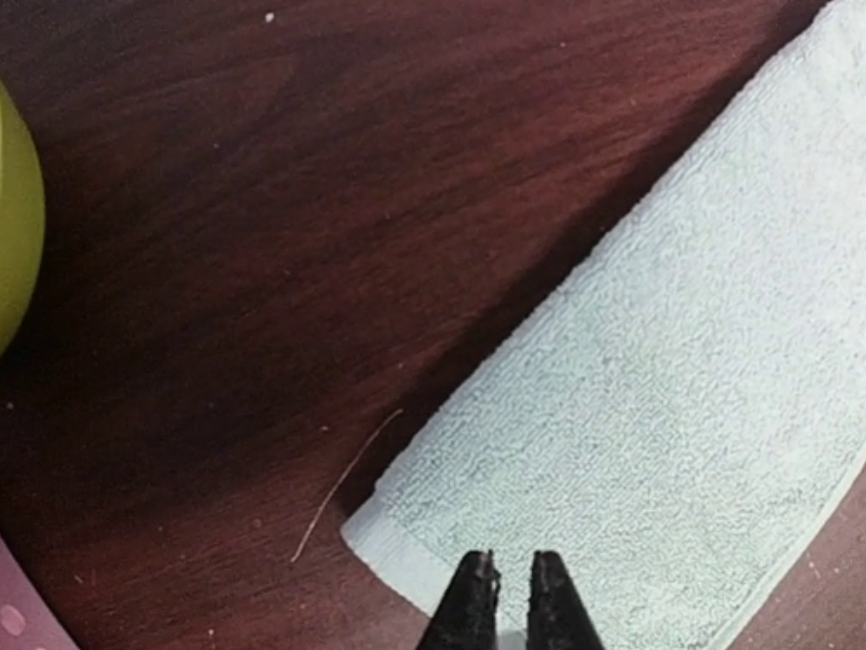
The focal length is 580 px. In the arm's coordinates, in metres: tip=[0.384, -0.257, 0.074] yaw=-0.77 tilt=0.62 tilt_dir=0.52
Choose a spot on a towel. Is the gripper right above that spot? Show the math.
Towel: pixel (681, 415)
Going straight down, the gripper lands at: (470, 509)
Offset right in the picture ≈ 0.062 m
Offset up in the picture ≈ 0.024 m
Picture right, in the arm's axes = (cos(yaw), sin(yaw)) = (cos(-0.77), sin(-0.77)) = (0.718, -0.696)
Picture up, in the arm's axes = (-sin(yaw), cos(yaw)) = (0.696, 0.718)
Move = offset right × picture right + offset up × picture up = 0.062 × (0.718, -0.696) + 0.024 × (0.696, 0.718) = (0.061, -0.026) m
Target = tip + move = (0.384, -0.257) + (0.061, -0.026) = (0.445, -0.283) m
Length of the move = √(0.061² + (-0.026)²) = 0.066 m
Lined up (within 0.02 m)? 0.066 ≥ 0.02, so no
